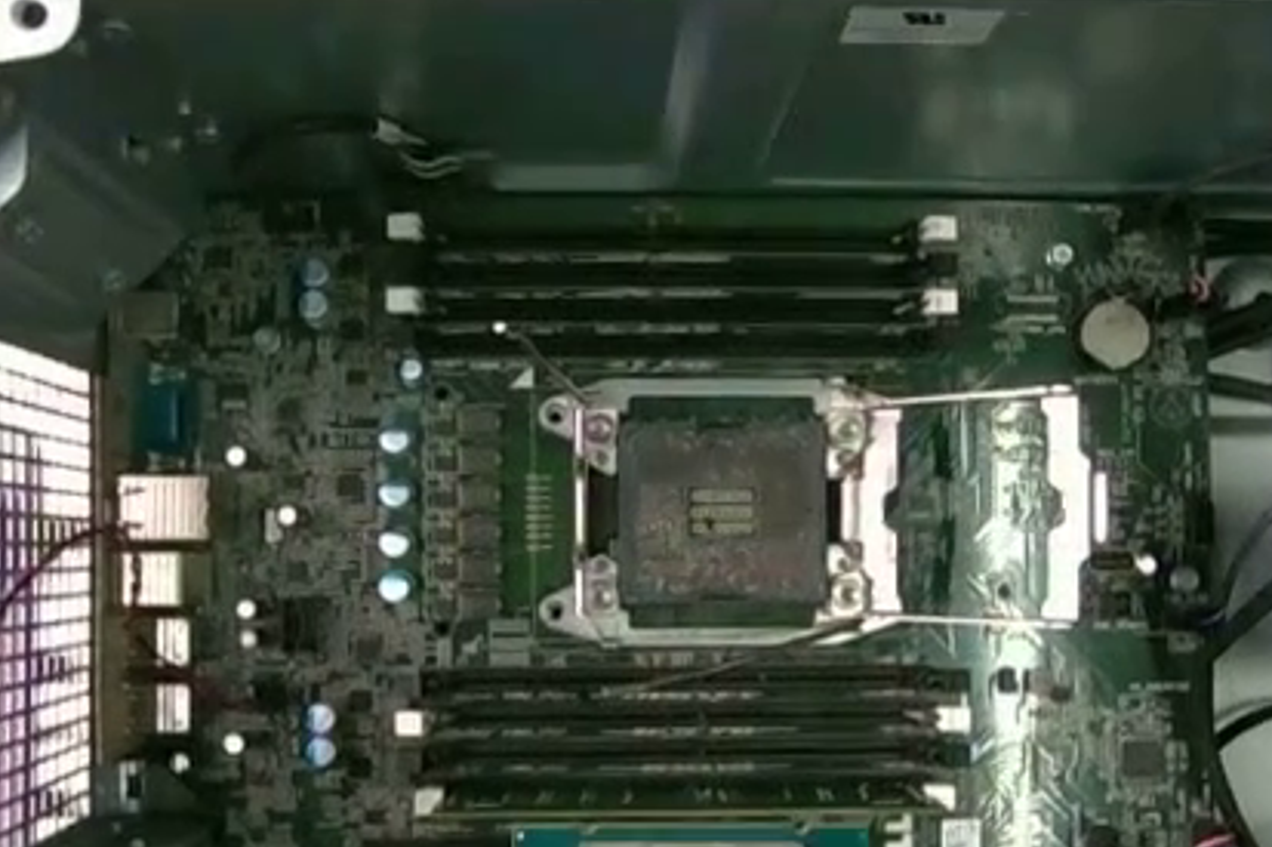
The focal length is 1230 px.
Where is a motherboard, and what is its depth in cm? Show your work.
Position in the image: (626, 509)
Edge pixels: (128, 656), (1168, 667)
Size in the image = sqrt((1168 - 128)^2 + (667 - 656)^2) = 1040 px
Actual size ≈ 29.2 cm
Distance from the camera = focal length * actual size / size in the image = 1230 * 29.2 / 1040 = 34.5 cm
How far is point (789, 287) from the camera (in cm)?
34.9
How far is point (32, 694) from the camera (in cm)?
27.2
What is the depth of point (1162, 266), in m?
0.355
